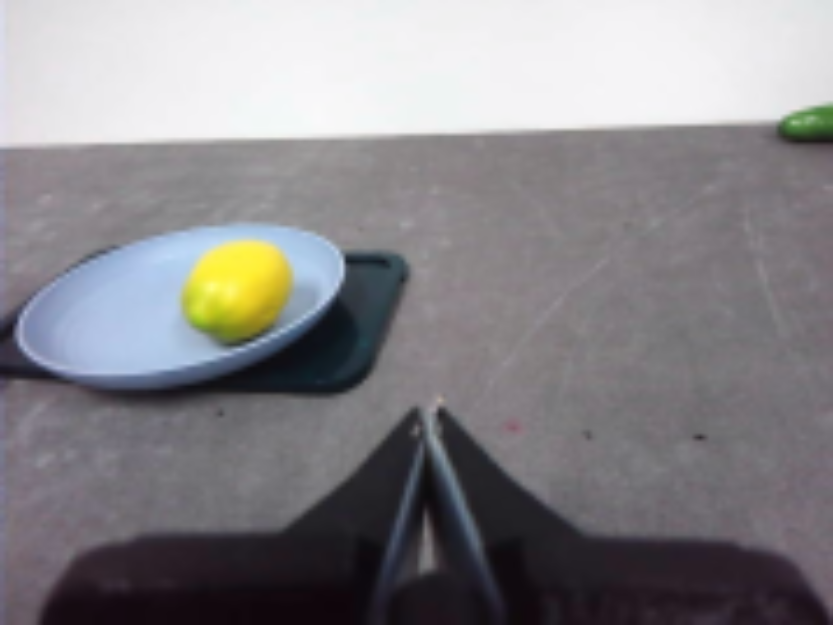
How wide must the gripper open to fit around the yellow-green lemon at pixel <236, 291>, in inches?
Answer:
2 in.
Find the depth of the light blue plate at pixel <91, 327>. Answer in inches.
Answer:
15 in.
